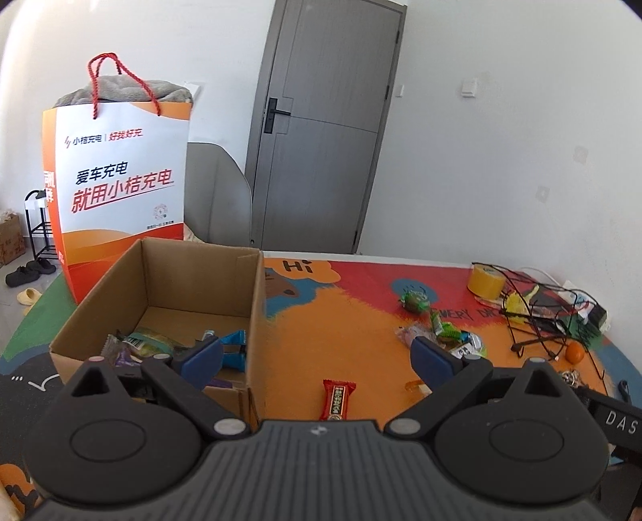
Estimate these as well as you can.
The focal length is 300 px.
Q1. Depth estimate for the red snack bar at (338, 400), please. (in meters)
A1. 0.27 m.

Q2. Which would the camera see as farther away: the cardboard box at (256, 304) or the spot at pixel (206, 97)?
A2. The spot at pixel (206, 97).

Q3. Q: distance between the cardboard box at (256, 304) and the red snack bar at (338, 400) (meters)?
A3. 0.12 m.

